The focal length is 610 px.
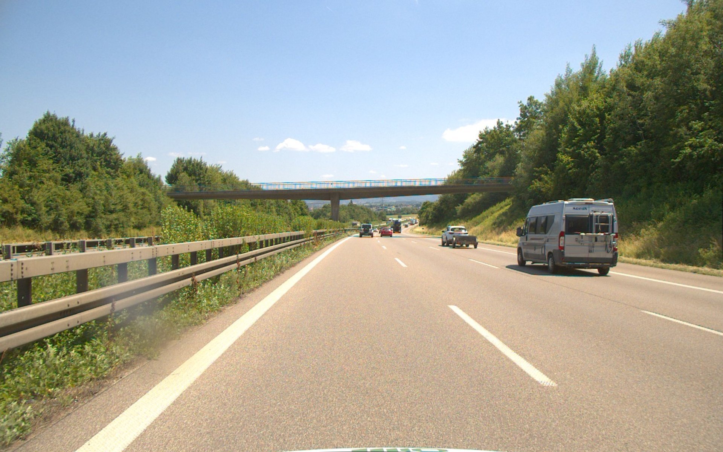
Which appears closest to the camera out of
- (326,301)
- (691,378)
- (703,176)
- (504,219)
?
(691,378)

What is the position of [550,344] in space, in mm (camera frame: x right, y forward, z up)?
(2382, 7905, -1513)

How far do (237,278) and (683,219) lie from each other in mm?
28677

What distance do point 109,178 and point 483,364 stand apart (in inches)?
2460

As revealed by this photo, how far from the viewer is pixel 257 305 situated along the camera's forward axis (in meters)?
11.3

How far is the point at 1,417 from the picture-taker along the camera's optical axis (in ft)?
14.7

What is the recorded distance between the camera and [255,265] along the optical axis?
700 inches

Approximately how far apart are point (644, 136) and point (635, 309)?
140 feet

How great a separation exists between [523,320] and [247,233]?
10807mm

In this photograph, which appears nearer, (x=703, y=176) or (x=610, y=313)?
(x=610, y=313)

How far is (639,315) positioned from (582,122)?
2072 inches

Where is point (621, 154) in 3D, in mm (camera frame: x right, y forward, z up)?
(20633, 49373, 5208)

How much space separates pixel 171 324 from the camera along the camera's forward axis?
8.44 meters

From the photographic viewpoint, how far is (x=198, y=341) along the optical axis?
780 cm

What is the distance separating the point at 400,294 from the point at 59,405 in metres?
9.05

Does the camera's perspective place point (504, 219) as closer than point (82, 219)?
No

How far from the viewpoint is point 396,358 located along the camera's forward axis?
6984mm

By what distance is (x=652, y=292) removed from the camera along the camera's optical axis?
1455cm

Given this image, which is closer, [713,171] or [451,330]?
[451,330]

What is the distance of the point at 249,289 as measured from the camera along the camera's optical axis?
13694 mm

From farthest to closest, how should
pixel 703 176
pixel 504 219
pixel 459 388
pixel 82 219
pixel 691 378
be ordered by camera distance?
1. pixel 504 219
2. pixel 82 219
3. pixel 703 176
4. pixel 691 378
5. pixel 459 388

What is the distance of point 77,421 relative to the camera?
182 inches

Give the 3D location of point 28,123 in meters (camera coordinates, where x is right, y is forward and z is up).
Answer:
(-29.52, 53.00, 8.20)
